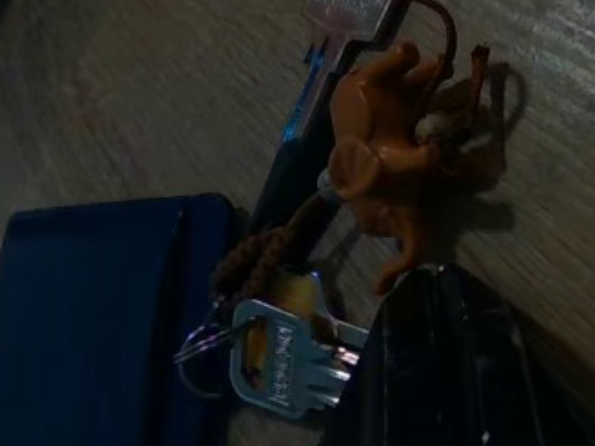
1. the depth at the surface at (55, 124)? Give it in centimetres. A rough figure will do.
25
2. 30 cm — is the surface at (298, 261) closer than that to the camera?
Yes
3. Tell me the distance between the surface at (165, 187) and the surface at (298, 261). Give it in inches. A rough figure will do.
2
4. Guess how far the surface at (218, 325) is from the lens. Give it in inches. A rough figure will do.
6
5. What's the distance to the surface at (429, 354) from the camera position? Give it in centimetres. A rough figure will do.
8
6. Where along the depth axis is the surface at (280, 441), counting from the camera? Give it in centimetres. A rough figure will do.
14
